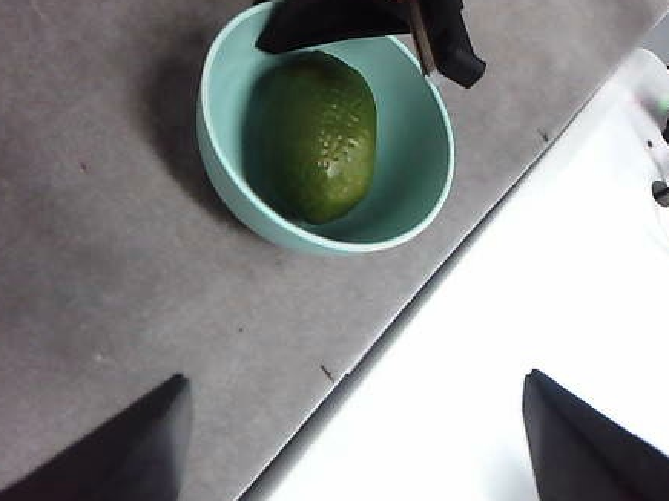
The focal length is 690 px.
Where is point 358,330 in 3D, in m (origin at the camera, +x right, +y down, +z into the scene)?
(0.012, 0.039, 0.339)

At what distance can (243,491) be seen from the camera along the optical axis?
0.963 feet

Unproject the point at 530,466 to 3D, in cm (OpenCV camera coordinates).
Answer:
(10.2, 11.2, 36.4)

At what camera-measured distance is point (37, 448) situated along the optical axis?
26.4cm

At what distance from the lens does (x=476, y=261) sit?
38.6 cm

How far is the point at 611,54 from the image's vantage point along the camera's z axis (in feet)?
1.623

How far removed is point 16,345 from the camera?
0.269 m

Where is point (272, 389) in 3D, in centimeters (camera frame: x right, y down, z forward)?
(-2.7, 6.2, 31.1)

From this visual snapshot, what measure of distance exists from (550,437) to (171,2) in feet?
0.980

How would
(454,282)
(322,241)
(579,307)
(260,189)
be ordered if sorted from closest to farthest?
(322,241) < (260,189) < (454,282) < (579,307)

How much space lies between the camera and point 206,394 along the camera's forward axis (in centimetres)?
29.7

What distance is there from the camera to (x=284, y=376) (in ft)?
1.034

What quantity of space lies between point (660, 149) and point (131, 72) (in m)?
0.367

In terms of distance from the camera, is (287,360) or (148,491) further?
(287,360)

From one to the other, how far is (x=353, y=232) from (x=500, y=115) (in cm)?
15.8

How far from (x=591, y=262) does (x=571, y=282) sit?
0.024 m

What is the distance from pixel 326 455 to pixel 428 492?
0.056 metres

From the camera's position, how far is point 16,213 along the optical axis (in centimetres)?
28.1

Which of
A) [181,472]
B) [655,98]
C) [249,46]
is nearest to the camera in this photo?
[181,472]

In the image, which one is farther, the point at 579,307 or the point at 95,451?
the point at 579,307

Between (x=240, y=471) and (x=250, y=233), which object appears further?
(x=250, y=233)

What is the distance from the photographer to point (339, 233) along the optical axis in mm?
325

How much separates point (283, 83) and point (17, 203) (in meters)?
0.122
